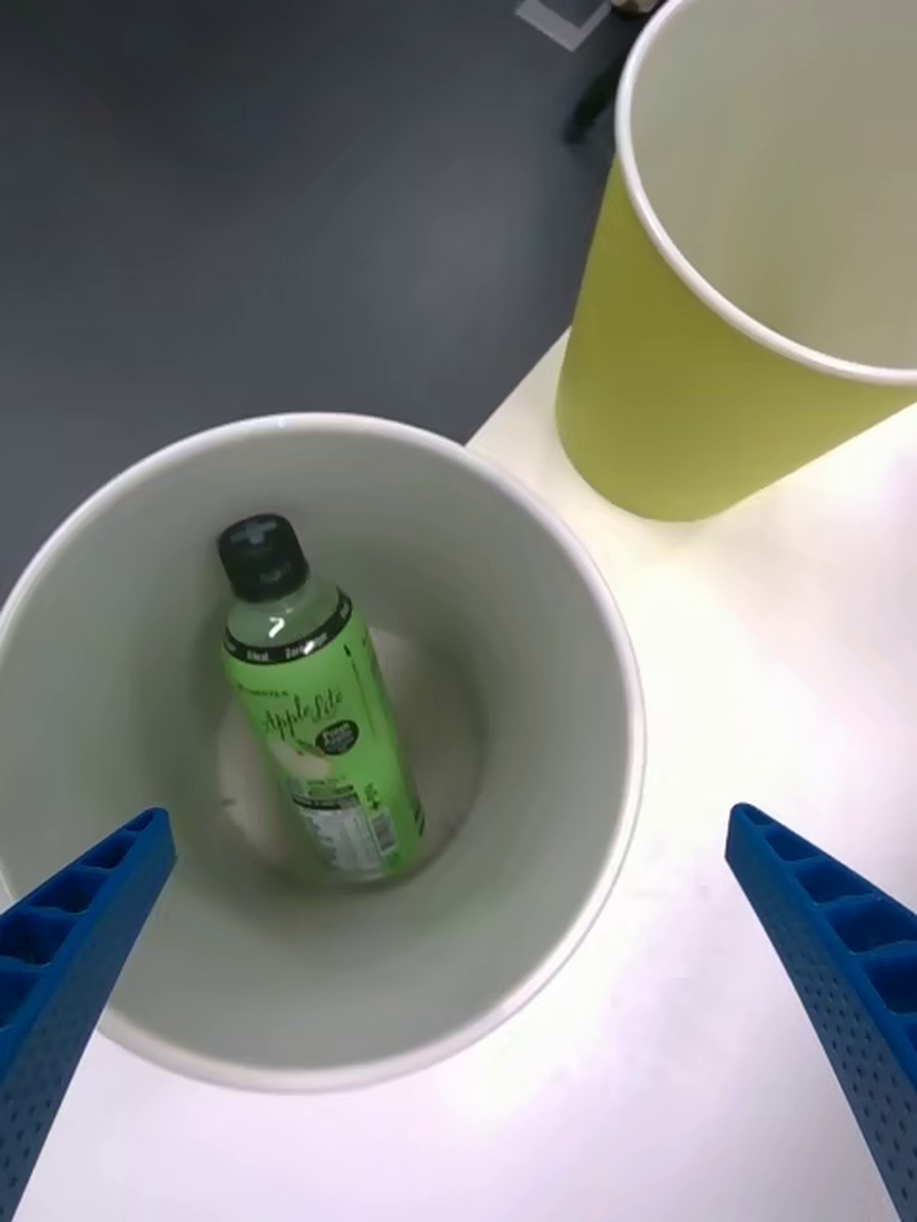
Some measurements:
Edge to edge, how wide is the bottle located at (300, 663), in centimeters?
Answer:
6 centimeters.
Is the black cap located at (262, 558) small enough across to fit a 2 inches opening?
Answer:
Yes.
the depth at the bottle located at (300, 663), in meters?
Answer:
0.30 meters.
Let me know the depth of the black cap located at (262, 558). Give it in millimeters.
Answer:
290 millimeters.
